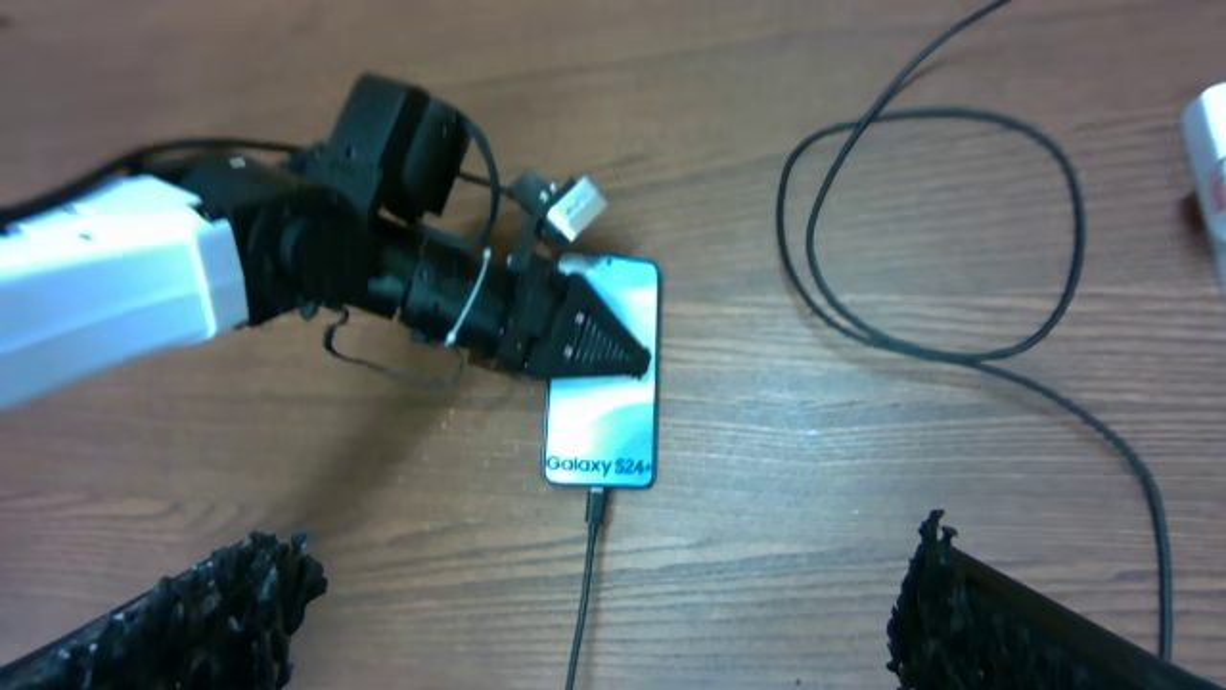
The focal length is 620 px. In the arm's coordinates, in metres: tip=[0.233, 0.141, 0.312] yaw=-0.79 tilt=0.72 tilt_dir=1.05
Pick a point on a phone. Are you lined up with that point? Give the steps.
Phone: at (602, 413)
Where the gripper would land if it went straight down: (721, 525)
Offset right in the picture ≈ -0.076 m
Offset up in the picture ≈ 0.072 m
Picture right, in the arm's axes = (cos(yaw), sin(yaw)) = (cos(-0.79), sin(-0.79)) = (0.704, -0.710)
Picture up, in the arm's axes = (-sin(yaw), cos(yaw)) = (0.710, 0.704)
Move = offset right · picture right + offset up · picture up = -0.076 · (0.704, -0.710) + 0.072 · (0.710, 0.704) = (-0.002, 0.105) m
Goal = tip + move = (0.233, 0.141) + (-0.002, 0.105) = (0.231, 0.246) m
Distance to move = √((-0.002)² + 0.105²) = 0.105 m
Lined up (within 0.02 m)? 0.105 ≥ 0.02, so no
